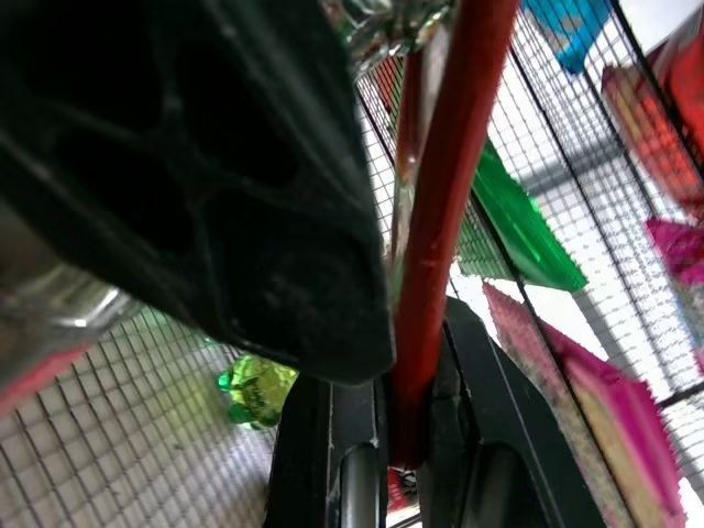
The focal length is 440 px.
### Of the two, the spot at (405, 348) and the spot at (661, 437), which is closest to the camera?
the spot at (405, 348)

### The spot at (375, 433) — depth, in centimetres?
6.0 cm

### What distance is the spot at (464, 483) from the camera at, in centimetres?
6.3 cm

### How far into the scene is the spot at (411, 273), counting from the camera, in centimetres?
6.2 cm

